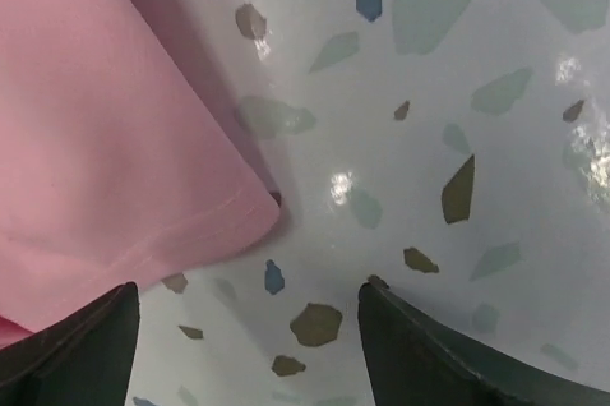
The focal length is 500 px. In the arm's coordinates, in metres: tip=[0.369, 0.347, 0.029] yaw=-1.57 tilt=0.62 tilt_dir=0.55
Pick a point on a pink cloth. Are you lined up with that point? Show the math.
Pink cloth: at (32, 161)
Spot straight below the gripper: (265, 276)
Offset right in the picture ~ -0.063 m
Offset up in the picture ~ 0.038 m
Picture right, in the arm's axes = (cos(yaw), sin(yaw)) = (cos(-1.57), sin(-1.57)) = (0.001, -1.000)
Picture up, in the arm's axes = (-sin(yaw), cos(yaw)) = (1.000, 0.001)
Move = offset right * picture right + offset up * picture up = -0.063 * (0.001, -1.000) + 0.038 * (1.000, 0.001) = (0.038, 0.063) m
Target = tip + move = (0.369, 0.347) + (0.038, 0.063) = (0.407, 0.410) m
Distance to move = sqrt(0.038**2 + 0.063**2) = 0.074 m
Lined up (within 0.02 m)? 0.074 >= 0.02, so no
